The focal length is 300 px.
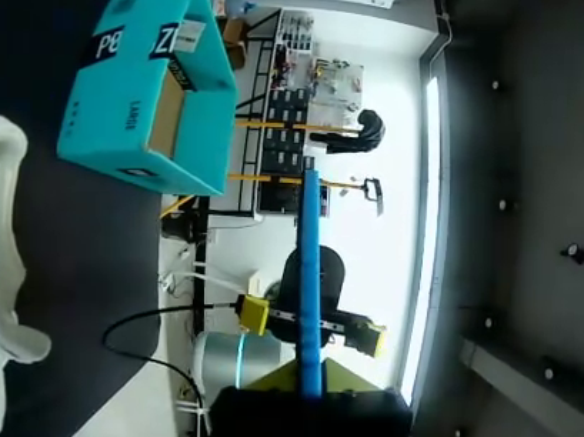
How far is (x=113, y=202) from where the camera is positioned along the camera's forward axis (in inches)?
18.66

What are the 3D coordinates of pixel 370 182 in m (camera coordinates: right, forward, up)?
(0.658, 2.474, 0.316)

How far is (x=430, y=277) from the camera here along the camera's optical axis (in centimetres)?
286.1

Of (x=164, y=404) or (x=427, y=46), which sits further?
(x=427, y=46)

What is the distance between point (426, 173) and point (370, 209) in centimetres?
79.7

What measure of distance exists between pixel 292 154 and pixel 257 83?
1.162 m

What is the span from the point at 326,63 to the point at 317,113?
796 mm

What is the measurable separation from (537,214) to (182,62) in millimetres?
3064

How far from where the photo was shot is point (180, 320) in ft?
9.102

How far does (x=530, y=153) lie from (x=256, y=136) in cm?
291.5

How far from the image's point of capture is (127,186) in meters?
0.522

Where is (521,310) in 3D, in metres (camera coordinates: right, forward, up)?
(2.270, 2.231, -0.860)

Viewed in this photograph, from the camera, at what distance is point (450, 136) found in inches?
117.49

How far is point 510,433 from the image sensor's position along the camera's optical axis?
5.944 feet

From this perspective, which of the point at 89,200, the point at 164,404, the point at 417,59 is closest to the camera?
the point at 89,200

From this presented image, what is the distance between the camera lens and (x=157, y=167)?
39.3 centimetres

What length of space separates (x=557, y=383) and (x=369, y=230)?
8.049 ft

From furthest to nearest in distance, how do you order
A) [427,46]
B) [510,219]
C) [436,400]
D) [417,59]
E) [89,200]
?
[417,59] > [427,46] > [436,400] > [510,219] > [89,200]

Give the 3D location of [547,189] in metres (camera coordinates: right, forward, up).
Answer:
(2.362, 2.052, 0.354)

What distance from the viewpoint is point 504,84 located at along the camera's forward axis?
264.8 cm

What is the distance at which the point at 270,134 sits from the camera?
2.809 metres

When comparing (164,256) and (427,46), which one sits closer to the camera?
(164,256)

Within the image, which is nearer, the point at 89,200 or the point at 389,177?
the point at 89,200
